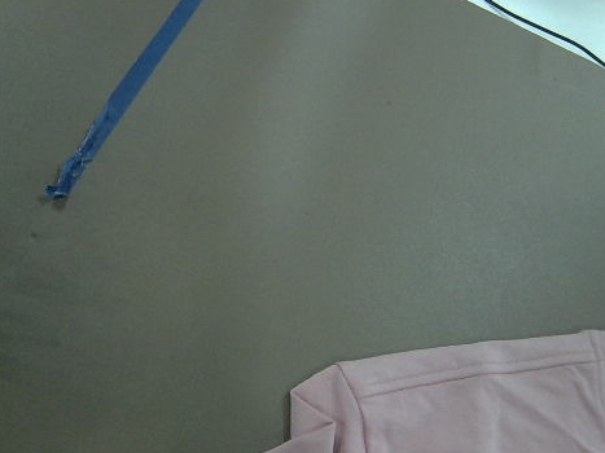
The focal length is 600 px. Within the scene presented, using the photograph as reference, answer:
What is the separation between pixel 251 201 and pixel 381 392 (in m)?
0.103

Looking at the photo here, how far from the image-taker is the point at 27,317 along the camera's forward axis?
0.226 metres

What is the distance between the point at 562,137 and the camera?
1.194 ft

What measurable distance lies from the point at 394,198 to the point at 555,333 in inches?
3.97

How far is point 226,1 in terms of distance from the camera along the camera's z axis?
0.338m

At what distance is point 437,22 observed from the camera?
1.252ft

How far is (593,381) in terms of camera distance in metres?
0.284

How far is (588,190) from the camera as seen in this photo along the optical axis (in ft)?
1.142

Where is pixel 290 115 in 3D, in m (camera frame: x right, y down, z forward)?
(-0.006, -0.057, 0.312)

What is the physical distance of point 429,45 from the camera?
36.9 cm

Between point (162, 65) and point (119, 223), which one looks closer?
point (119, 223)

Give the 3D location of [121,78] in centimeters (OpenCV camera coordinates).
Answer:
(-8.8, -7.2, 29.2)

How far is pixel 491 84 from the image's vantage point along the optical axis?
0.369m

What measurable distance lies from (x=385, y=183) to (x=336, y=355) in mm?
97

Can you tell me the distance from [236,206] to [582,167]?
8.25 inches

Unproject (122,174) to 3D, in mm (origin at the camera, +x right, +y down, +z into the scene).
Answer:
(-80, -23, 267)

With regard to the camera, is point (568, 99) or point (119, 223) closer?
point (119, 223)

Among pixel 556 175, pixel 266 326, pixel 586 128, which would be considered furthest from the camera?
pixel 586 128

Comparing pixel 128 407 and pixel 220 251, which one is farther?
pixel 220 251

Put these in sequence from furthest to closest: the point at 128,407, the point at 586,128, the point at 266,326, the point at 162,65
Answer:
the point at 586,128
the point at 162,65
the point at 266,326
the point at 128,407

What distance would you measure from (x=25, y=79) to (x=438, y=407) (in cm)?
23.6

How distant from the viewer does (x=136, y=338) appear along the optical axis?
0.234 m

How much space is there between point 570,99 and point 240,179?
0.744 feet
